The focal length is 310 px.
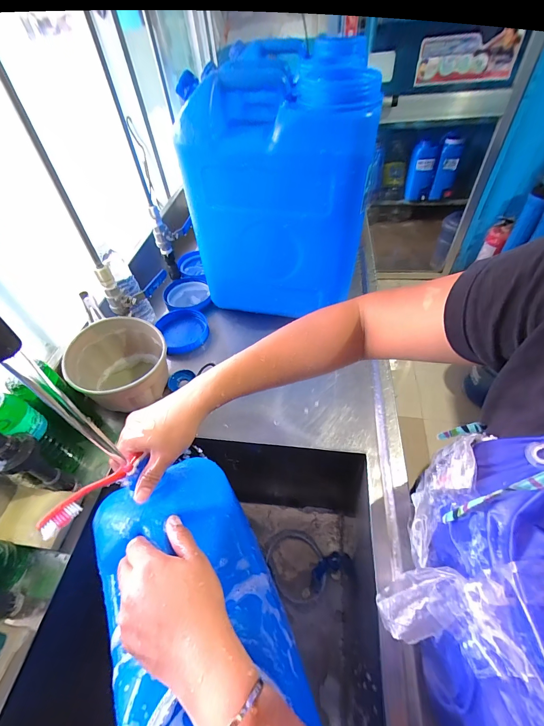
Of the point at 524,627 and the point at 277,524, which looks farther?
the point at 277,524

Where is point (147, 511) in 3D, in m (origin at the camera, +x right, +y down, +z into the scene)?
(-0.129, 0.154, 0.323)

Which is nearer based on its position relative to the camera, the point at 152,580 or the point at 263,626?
the point at 152,580

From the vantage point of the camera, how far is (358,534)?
0.744m

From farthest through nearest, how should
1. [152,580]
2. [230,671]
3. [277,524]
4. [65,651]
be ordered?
[277,524]
[65,651]
[152,580]
[230,671]

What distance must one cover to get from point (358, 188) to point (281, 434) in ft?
1.393

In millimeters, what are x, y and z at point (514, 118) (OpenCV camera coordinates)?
(1173, -1181, 1505)

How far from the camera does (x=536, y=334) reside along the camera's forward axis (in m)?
0.212

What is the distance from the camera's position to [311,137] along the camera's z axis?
44.4 centimetres

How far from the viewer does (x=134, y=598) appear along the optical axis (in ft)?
0.832

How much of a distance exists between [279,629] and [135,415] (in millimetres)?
269

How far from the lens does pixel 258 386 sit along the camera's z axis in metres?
0.354

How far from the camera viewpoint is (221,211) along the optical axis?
53.9 cm

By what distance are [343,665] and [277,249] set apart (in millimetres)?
815

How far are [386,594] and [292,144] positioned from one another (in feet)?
1.819

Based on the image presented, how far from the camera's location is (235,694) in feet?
0.701

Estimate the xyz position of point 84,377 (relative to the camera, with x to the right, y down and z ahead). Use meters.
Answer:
(-0.376, 0.029, 0.624)

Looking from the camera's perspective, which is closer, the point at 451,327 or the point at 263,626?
the point at 451,327

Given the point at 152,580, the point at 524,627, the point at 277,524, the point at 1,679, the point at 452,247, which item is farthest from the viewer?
the point at 452,247

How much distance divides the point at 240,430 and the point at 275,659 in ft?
1.027

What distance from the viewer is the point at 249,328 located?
742 millimetres

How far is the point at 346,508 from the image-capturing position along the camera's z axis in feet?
2.531

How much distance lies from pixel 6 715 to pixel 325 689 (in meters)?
0.513
